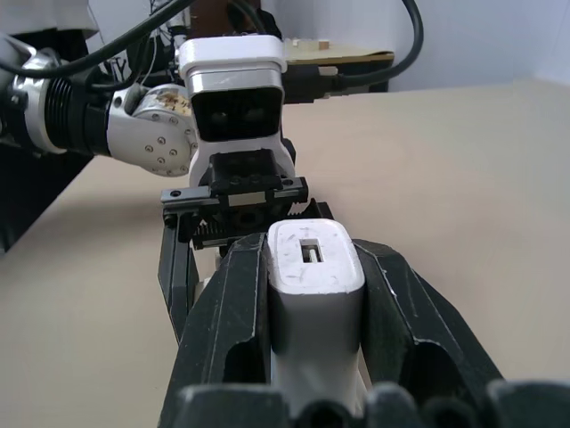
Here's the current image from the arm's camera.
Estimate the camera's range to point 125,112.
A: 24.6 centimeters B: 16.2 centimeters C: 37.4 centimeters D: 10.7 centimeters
A
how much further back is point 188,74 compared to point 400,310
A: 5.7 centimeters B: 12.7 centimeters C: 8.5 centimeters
C
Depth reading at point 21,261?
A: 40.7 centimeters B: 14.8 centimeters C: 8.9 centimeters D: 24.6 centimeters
D
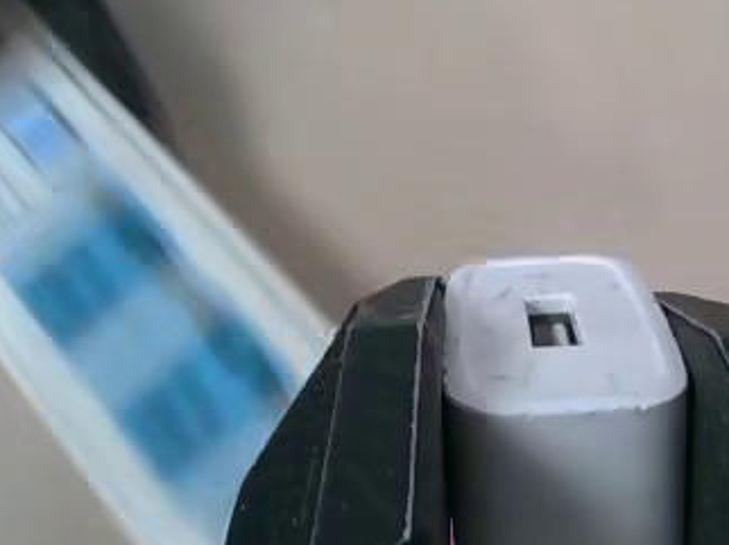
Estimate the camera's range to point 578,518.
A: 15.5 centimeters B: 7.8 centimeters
B
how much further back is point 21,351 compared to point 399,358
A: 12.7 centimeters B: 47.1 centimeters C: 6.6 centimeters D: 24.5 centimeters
A
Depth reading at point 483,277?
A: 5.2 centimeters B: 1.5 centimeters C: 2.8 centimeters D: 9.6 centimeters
D
